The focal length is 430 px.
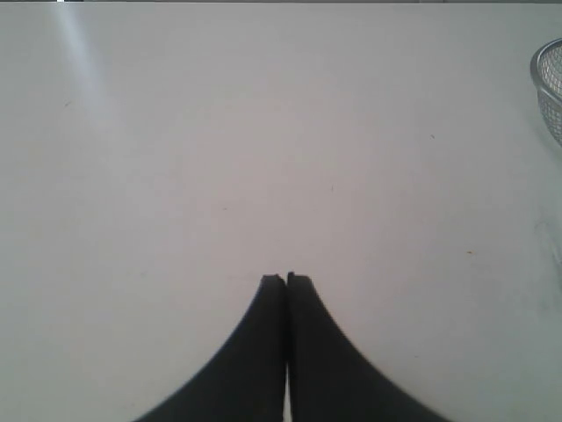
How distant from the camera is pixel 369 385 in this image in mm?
68

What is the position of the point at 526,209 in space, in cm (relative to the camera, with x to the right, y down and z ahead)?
(18.1, 1.3, 32.0)

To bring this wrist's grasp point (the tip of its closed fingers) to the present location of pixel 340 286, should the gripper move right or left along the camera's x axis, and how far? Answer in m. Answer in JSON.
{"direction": "right", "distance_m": 0.036}

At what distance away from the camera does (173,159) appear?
372 millimetres

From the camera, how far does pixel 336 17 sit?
0.615 metres

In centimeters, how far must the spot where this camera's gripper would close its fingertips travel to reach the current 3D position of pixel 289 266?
16.4

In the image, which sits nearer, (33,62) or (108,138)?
(108,138)

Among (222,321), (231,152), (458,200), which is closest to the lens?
(222,321)

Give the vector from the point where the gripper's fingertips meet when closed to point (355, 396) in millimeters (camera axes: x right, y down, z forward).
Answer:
(10, -1, -55)

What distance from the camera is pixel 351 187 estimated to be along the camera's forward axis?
34.2cm

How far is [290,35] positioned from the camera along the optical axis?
57.1 centimetres

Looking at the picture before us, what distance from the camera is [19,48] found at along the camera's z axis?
0.550 metres

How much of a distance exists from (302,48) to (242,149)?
0.218 meters

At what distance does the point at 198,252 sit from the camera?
11.53 inches

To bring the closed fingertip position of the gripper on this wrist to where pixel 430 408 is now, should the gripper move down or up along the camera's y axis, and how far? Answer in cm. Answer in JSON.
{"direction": "down", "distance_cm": 7.6}

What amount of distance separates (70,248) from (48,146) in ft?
0.445

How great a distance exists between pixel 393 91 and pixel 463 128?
8.6cm

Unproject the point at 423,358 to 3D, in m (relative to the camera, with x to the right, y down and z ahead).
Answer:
(0.078, 0.090, 0.236)

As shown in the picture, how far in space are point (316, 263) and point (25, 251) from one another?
7.76 inches

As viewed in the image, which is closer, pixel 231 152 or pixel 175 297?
pixel 175 297

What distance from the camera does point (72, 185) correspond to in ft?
1.143

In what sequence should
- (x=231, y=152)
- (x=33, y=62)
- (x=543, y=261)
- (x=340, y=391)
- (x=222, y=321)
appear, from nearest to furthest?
1. (x=340, y=391)
2. (x=222, y=321)
3. (x=543, y=261)
4. (x=231, y=152)
5. (x=33, y=62)

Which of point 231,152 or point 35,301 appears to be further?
point 231,152

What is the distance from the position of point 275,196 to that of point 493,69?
31.7 centimetres

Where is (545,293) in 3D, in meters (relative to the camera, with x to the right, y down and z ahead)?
(0.162, 0.062, 0.266)

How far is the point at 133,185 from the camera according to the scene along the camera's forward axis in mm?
346

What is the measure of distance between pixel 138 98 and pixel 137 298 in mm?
256
